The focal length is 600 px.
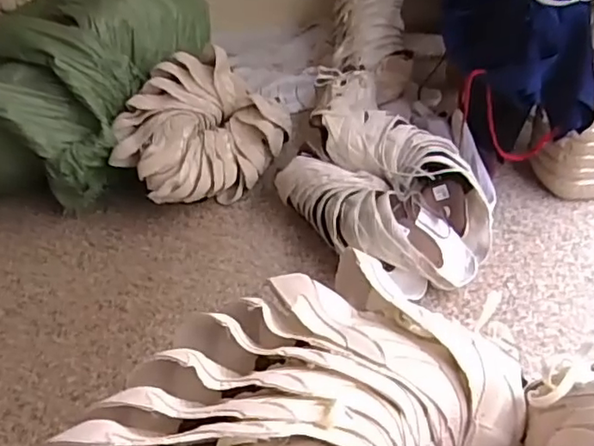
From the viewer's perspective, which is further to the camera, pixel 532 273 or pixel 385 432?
pixel 532 273

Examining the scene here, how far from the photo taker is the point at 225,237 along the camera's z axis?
125.3 cm

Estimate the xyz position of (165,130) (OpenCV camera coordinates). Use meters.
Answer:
(-0.280, -0.197, 1.270)

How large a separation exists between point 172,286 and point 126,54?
20.60 inches

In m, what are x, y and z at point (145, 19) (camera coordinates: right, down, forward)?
(-0.337, -0.451, 1.320)

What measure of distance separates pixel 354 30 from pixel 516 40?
592 mm

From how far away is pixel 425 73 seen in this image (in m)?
1.737

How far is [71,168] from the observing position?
48.73 inches

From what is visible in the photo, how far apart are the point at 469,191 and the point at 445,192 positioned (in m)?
0.044

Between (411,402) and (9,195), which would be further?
(9,195)

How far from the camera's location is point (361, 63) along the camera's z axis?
156.0 centimetres

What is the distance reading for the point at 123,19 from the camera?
4.213 feet

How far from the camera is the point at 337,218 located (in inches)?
43.11

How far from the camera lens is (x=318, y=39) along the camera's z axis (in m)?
1.975

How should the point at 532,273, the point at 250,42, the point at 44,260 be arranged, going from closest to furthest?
the point at 532,273, the point at 44,260, the point at 250,42

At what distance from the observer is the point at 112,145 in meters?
1.262

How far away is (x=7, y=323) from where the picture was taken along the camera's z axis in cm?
111.6

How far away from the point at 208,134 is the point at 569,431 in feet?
3.352

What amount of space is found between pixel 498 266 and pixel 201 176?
611 millimetres

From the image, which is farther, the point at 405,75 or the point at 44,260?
the point at 405,75

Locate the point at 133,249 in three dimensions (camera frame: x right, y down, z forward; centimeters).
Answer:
(-34.3, 5.5, 125.2)

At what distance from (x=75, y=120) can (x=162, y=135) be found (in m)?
0.184

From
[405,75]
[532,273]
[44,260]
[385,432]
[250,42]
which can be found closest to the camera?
[385,432]
